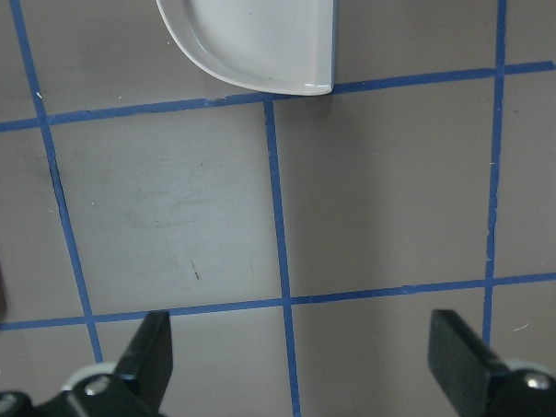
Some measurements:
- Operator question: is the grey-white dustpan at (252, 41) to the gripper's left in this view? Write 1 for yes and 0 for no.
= 1
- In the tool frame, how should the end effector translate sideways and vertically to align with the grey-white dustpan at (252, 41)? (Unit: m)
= 0.035 left, 0.155 up
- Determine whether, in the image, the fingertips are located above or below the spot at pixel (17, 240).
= below
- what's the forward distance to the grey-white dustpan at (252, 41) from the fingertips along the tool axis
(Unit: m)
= 0.305
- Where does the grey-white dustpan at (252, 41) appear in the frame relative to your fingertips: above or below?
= above
